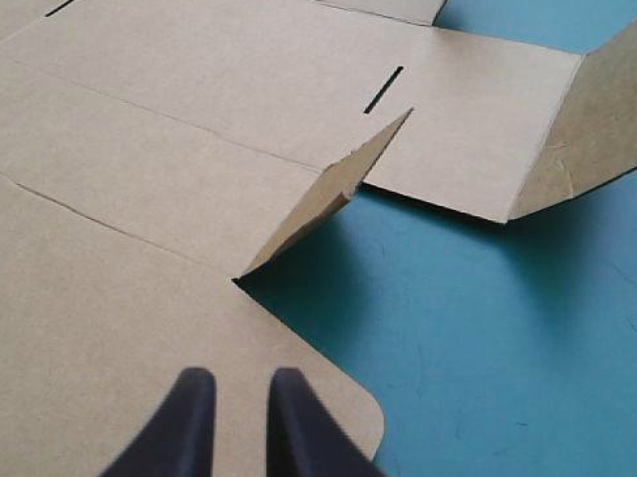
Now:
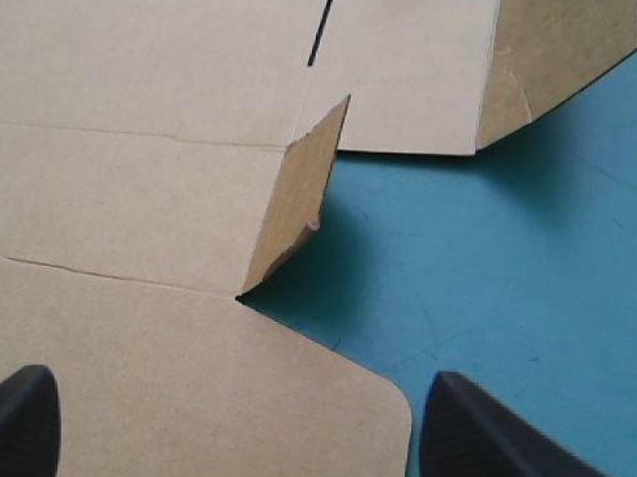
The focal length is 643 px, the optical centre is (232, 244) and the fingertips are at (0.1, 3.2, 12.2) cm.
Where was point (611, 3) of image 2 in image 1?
out of view
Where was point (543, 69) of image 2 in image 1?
[595, 156]
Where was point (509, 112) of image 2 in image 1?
[551, 191]
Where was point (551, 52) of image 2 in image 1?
[606, 143]
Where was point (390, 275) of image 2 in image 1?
[393, 307]
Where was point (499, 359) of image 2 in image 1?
[485, 412]
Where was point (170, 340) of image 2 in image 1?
[152, 298]
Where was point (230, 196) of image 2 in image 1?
[256, 194]
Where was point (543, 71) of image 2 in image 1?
[595, 157]
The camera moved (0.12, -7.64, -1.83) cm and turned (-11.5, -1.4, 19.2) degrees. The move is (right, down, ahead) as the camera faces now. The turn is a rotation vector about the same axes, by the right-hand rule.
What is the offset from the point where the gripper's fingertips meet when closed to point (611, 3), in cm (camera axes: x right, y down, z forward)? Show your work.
Same point in image 1: out of view, so can't triangulate
Depth by eye: about 27.7 cm
Right of the camera: about 16.1 cm
Down from the camera: about -10.3 cm
From the fingertips = (right, down, depth) - fingertips = (16.1, -10.3, 27.7) - (0.1, 3.2, 12.2) = (16.0, -13.5, 15.5) cm
Between the fingers? no
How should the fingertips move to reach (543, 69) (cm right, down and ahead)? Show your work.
Same point in image 1: (595, 156)
Lens distortion: small
Corrected for the turn = (595, 156) rotated by (11.5, 1.4, -19.2) degrees = (566, -111)
Disparity in y = -111 - 69 = -180 px
Pixels from centre = -111 - 244 = -355 px
Depth = (focal length * move down - pixels from centre * move ahead) / disparity = (643 * (-7.64) - (-355) * (-1.83)) / (-180) = (-4912.52 - 649.65) / (-180) = -5562.17 / (-180) = 30.9 cm
Right of the camera: about 14.8 cm
Down from the camera: about -8.3 cm
From the fingertips = (right, down, depth) - fingertips = (14.8, -8.3, 30.9) - (0.1, 3.2, 12.2) = (14.7, -11.5, 18.7) cm
Between the fingers? no
